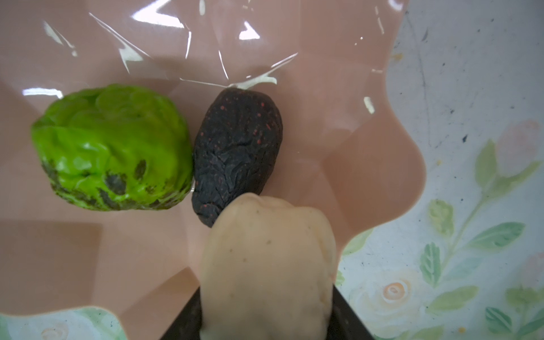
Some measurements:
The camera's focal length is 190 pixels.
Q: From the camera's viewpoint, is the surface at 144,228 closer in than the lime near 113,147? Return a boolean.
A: False
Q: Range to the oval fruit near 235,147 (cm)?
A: 10.1 cm
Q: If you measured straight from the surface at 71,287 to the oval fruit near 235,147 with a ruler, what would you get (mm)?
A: 137 mm
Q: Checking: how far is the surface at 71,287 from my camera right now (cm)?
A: 12.1 cm
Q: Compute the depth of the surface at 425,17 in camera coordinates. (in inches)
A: 5.5 in
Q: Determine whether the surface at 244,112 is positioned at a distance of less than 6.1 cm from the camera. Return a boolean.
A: False
